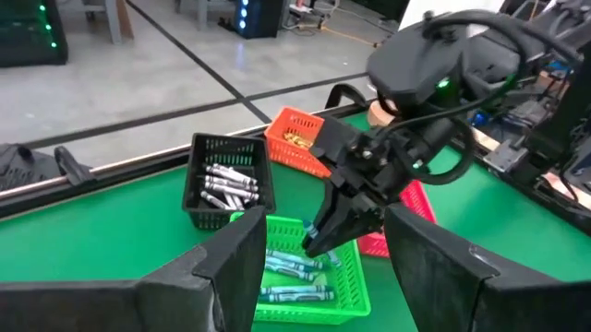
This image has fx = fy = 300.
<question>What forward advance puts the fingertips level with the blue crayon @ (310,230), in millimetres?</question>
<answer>181</answer>
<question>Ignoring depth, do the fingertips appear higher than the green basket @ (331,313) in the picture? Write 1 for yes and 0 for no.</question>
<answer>1</answer>
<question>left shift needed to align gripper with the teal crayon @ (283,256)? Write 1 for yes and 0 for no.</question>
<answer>1</answer>
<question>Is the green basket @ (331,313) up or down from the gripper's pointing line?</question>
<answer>down</answer>
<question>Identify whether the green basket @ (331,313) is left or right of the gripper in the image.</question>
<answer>right</answer>
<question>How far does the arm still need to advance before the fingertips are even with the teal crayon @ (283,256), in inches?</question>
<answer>8.9</answer>
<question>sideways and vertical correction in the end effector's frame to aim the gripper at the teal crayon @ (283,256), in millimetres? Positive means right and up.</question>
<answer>[-29, -183]</answer>
